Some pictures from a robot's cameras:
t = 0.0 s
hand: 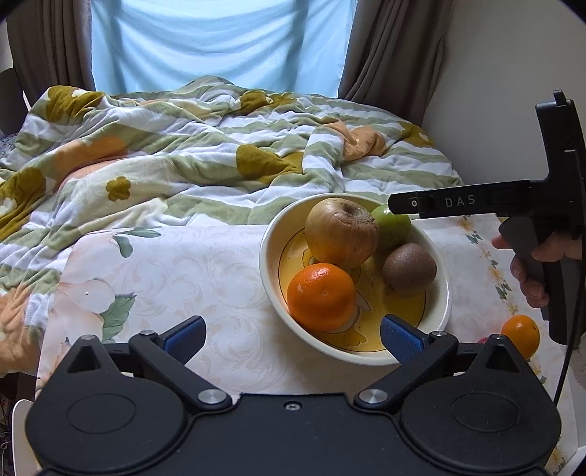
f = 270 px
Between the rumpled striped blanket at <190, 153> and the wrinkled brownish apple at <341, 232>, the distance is 0.539 metres.
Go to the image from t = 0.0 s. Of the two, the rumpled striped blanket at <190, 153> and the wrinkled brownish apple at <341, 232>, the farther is the rumpled striped blanket.
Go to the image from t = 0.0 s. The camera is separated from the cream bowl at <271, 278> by 0.229 metres.
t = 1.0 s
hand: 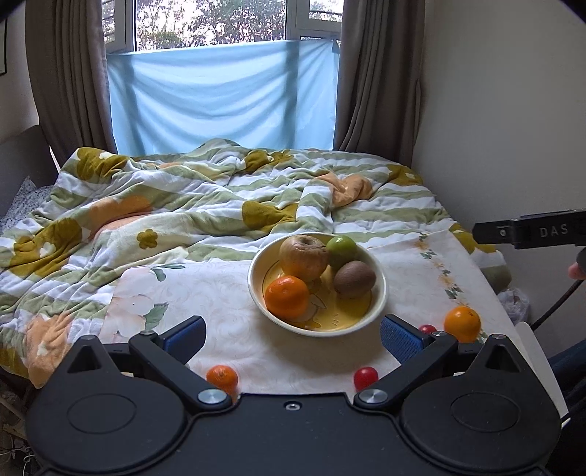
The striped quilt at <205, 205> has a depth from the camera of 0.840 metres.
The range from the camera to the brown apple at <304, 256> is 0.363 metres.
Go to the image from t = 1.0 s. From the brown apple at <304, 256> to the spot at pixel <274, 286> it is 0.059 metres.
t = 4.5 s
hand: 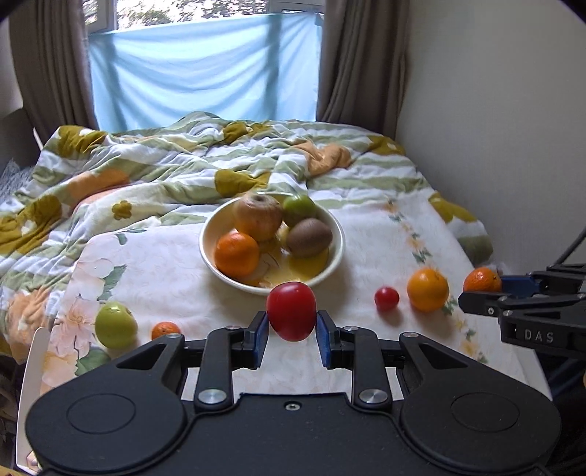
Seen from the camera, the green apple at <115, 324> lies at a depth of 0.244 metres.
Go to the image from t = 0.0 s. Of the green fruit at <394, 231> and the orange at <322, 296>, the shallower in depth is the orange.
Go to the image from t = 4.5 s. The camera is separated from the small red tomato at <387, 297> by 0.319 metres.
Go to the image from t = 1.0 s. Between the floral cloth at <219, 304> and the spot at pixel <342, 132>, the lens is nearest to the floral cloth at <219, 304>.
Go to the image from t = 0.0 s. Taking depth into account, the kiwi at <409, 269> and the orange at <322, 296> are 0.099 metres apart.
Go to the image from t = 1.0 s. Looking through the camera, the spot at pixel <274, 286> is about 0.339 metres away.
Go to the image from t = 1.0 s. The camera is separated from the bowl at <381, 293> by 0.364 metres.
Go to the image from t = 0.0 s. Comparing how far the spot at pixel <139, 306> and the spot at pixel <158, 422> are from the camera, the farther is the spot at pixel <139, 306>.
